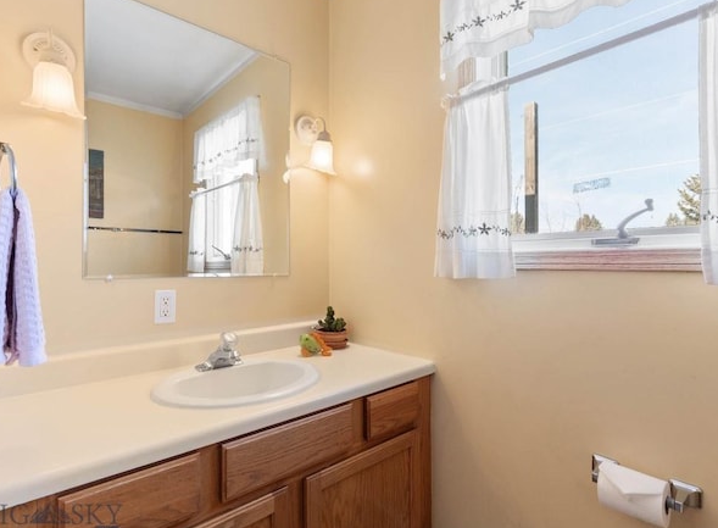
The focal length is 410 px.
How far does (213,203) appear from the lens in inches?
61.6

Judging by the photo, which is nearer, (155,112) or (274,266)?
(155,112)

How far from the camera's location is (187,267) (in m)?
1.50

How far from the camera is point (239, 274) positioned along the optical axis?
1.63 meters

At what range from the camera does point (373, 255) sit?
168 centimetres

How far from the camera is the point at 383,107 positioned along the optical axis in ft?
5.36

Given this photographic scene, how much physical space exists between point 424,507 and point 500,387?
0.55 metres

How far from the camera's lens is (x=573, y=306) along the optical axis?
3.68ft

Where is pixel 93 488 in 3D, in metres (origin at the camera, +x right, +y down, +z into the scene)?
(-0.50, 0.42, 0.78)

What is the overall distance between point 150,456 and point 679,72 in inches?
59.3

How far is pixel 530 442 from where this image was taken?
1224 mm

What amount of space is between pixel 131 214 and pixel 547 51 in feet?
4.76

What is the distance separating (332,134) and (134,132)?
82 cm

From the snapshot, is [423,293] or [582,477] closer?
[582,477]

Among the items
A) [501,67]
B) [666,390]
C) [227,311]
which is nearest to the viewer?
[666,390]

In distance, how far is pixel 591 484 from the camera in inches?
43.5

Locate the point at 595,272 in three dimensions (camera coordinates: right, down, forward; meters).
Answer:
(0.63, 0.02, 1.08)

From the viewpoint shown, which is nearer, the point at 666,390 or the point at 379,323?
the point at 666,390

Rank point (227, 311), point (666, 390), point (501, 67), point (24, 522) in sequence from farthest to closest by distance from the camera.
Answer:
1. point (227, 311)
2. point (501, 67)
3. point (666, 390)
4. point (24, 522)

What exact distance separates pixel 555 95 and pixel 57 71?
146 cm

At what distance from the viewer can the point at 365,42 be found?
1721 mm

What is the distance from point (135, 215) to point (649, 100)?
5.18ft

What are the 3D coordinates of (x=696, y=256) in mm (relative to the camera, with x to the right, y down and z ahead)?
(763, -17, 905)
